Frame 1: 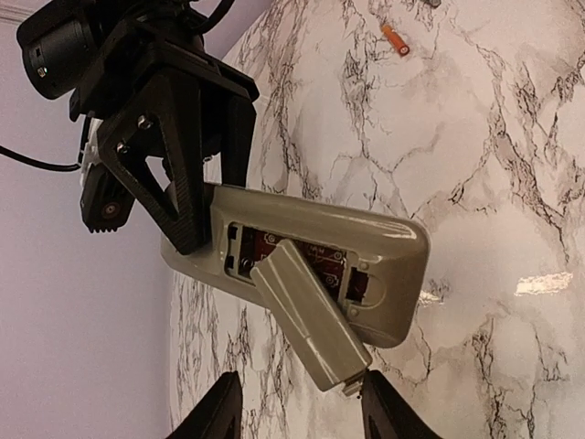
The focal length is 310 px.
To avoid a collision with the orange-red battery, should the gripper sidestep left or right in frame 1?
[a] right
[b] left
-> [b] left
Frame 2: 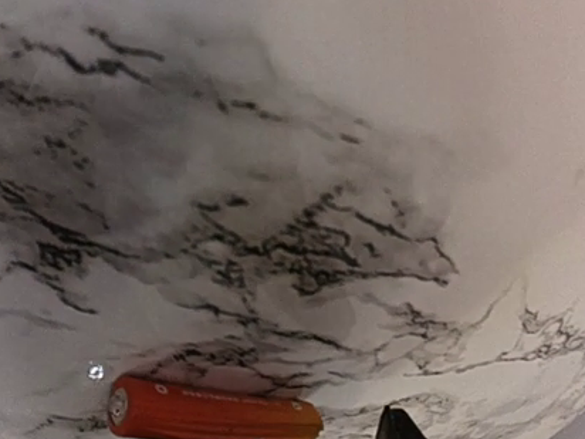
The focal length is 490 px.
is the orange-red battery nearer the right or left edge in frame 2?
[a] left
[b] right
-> [a] left
